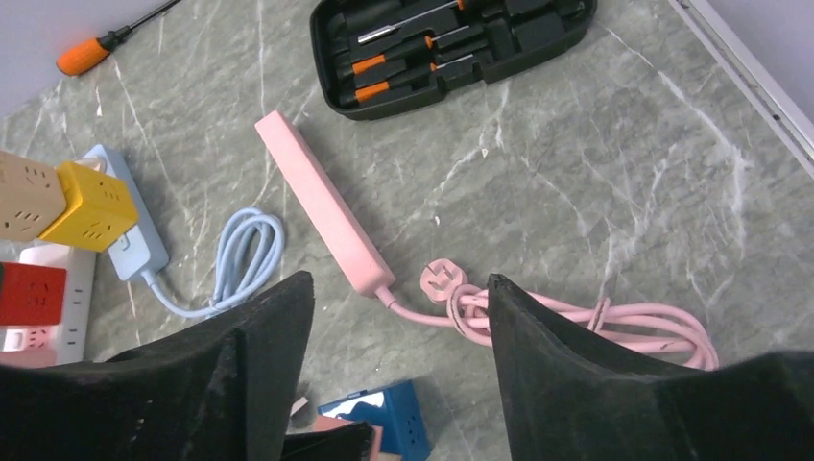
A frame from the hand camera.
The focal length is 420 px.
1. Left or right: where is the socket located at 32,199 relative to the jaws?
Left
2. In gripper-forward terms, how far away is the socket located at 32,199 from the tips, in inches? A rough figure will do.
6 inches
